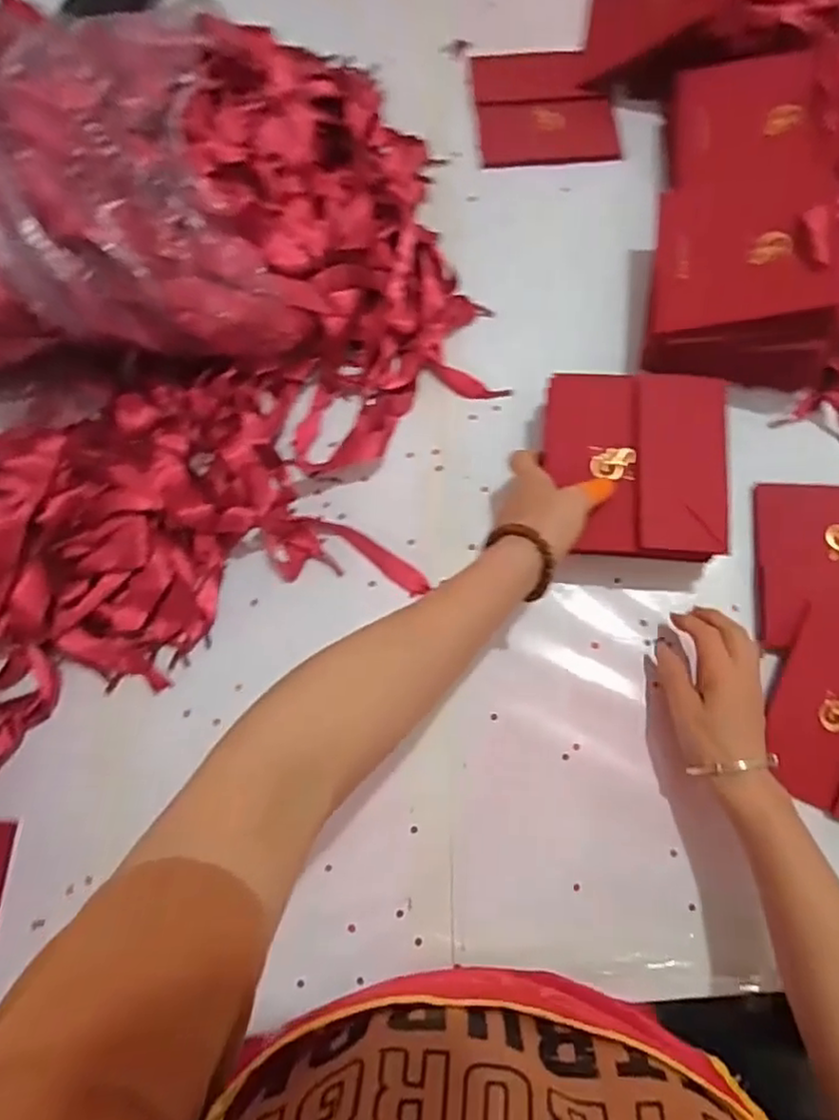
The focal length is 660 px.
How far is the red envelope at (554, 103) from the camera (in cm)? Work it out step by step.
Edge pixels: (475, 110), (612, 110)
Actual size ≈ 13.4 cm
Size in the image = 612 - 475 = 137 px
Depth = focal length × actual size / size in the image = 660 × 13.4 / 137 = 64.6 cm
